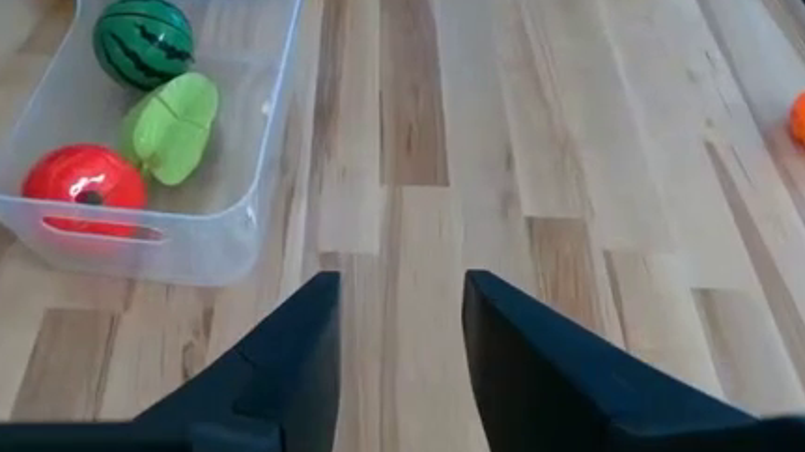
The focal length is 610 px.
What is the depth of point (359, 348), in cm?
31.3
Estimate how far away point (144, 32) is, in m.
0.363
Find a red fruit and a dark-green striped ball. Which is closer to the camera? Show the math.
Red fruit: at (83, 172), depth ≈ 30.0 cm
Dark-green striped ball: at (141, 32), depth ≈ 36.2 cm
Comparison: 30.0 < 36.2
Closer: red fruit
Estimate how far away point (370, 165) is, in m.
0.382
